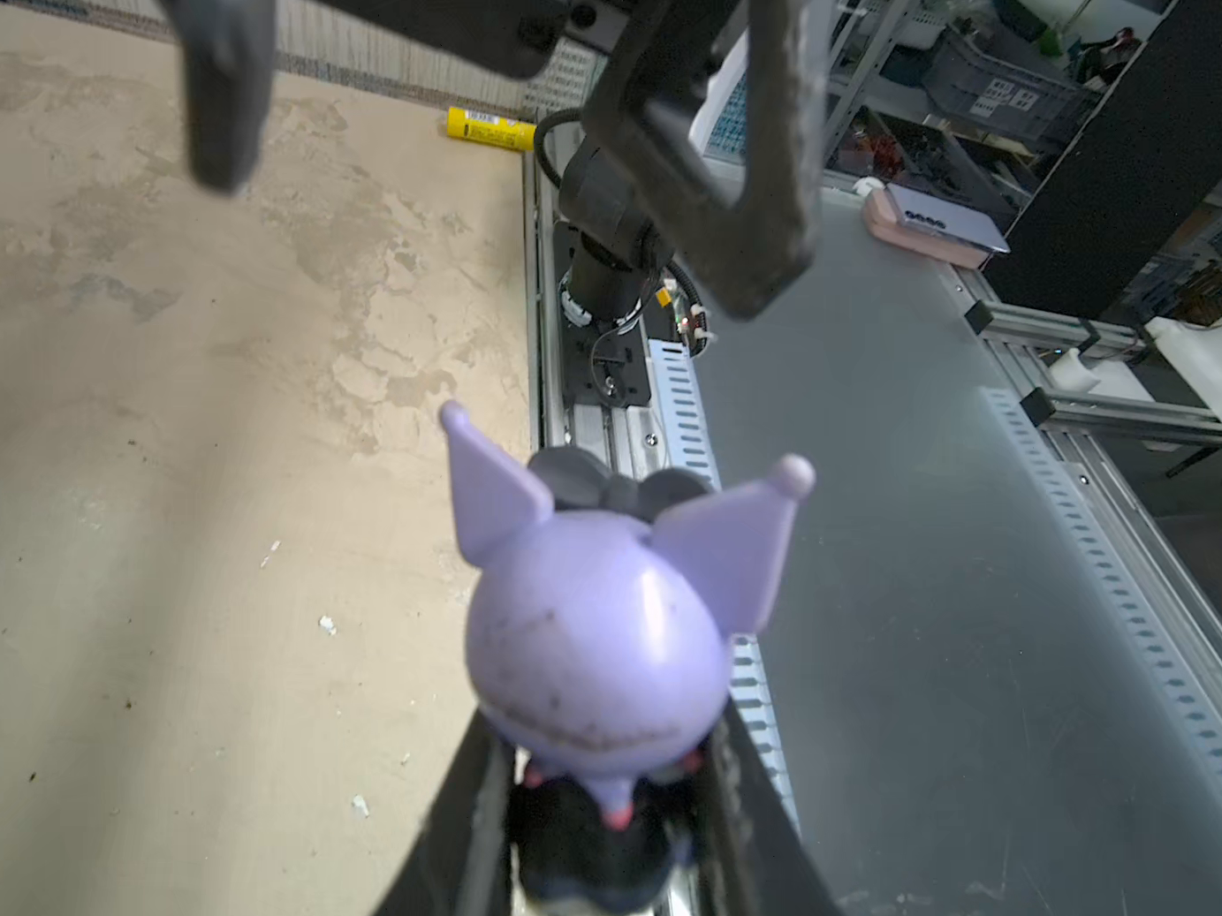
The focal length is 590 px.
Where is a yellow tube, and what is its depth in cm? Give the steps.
Position in the image: (480, 126)
Edges: (447, 120), (533, 138)
Apparent size = √((533 − 447)² + (138 − 120)²) = 88 px
Physical size ≈ 8.6 cm
Distance from the camera = focal length × physical size ÷ apparent size = 590 × 8.6 ÷ 88 = 57.7 cm
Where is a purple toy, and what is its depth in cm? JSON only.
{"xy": [610, 601], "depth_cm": 7.0}
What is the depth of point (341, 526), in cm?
34.2
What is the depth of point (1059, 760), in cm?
38.9
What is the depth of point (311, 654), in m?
0.299
